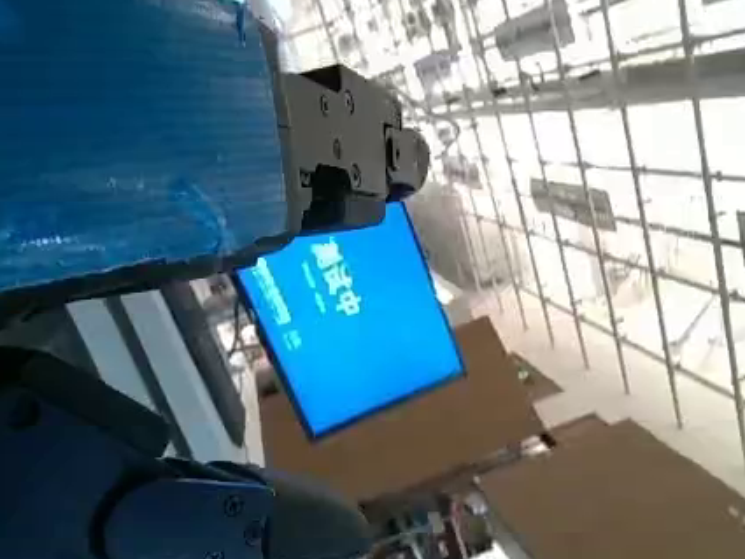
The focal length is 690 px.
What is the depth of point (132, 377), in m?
1.030
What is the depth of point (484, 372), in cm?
340.1
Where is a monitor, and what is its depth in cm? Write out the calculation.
Location: (354, 326)
Opposite edges: (271, 353), (432, 285)
Apparent span = √((432 − 271)² + (353 − 285)²) = 175 px
Real span ≈ 33.1 cm
Distance = focal length × real span ÷ apparent span = 690 × 33.1 ÷ 175 = 130.5 cm
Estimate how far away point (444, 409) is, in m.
3.383
